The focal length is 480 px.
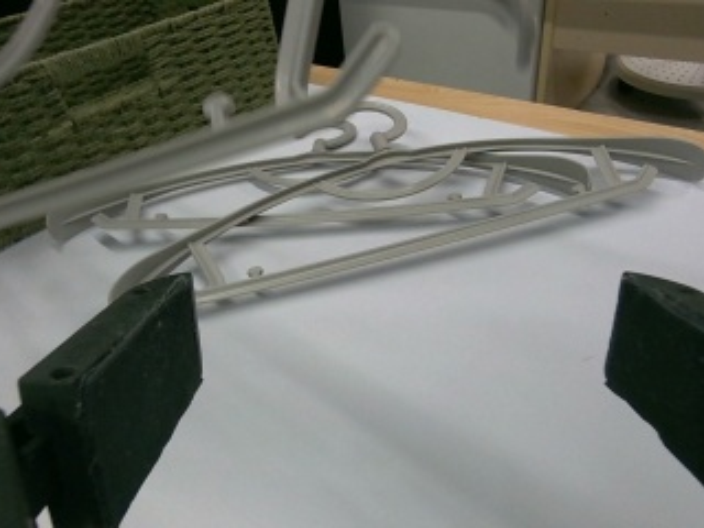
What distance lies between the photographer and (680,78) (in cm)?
152.3

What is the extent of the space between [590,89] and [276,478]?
1.927 meters

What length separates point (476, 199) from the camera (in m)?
0.339

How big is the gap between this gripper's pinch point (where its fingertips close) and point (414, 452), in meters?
0.135

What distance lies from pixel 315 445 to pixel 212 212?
0.771 ft

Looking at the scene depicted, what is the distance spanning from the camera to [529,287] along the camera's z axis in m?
0.286

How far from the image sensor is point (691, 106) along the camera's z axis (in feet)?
5.215

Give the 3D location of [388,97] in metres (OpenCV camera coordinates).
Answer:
(0.043, -0.197, 0.564)

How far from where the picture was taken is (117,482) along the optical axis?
6.8cm

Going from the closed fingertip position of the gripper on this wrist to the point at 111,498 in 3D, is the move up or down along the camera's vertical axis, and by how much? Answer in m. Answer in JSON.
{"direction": "down", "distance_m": 0.026}

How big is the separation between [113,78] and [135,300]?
1.338ft

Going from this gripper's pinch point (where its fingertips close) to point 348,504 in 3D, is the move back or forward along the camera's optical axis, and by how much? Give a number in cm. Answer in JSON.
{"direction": "forward", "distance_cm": 9.3}

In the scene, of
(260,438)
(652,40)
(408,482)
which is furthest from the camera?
(652,40)

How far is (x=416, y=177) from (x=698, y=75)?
5.386 feet

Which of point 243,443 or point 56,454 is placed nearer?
point 56,454

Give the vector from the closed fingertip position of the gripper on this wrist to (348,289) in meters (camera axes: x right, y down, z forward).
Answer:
(-0.013, 0.010, 0.194)

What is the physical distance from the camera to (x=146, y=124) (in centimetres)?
44.6

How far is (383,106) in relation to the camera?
443mm

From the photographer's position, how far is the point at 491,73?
58.54 inches

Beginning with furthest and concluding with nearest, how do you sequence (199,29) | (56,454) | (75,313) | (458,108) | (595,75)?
(595,75) → (458,108) → (199,29) → (75,313) → (56,454)

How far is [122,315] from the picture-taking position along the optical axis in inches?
3.03

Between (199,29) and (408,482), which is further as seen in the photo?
(199,29)

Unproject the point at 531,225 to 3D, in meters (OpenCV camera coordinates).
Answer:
(0.124, -0.027, 0.329)

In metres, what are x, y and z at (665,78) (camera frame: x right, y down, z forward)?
(1.029, -0.610, 1.538)

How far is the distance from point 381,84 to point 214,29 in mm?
217

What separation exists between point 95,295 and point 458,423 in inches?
10.29

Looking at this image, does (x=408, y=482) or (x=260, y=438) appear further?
(x=260, y=438)
